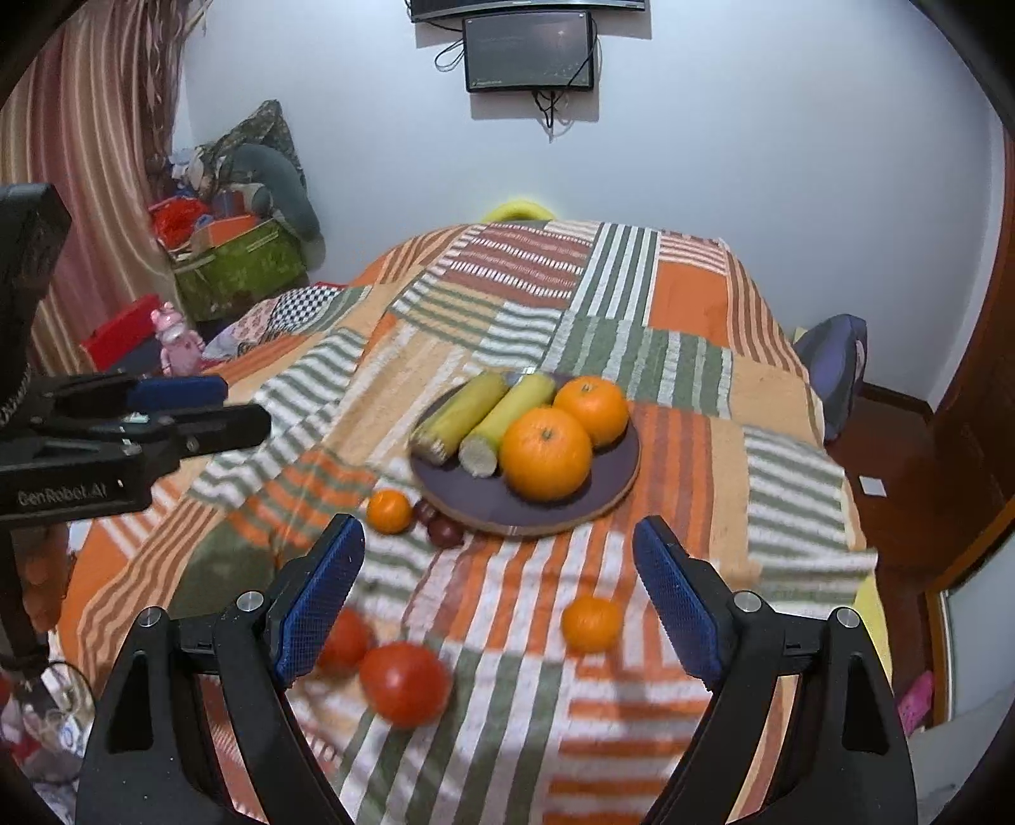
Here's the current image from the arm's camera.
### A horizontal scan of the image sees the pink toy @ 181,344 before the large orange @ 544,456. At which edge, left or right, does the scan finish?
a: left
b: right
b: right

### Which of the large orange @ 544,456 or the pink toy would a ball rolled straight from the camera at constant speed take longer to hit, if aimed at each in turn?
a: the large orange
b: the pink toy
b: the pink toy

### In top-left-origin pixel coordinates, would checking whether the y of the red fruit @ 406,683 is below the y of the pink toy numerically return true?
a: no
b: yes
a: no

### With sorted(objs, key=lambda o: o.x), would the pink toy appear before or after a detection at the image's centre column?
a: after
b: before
b: before

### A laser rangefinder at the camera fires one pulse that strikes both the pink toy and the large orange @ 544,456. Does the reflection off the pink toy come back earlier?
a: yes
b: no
b: no

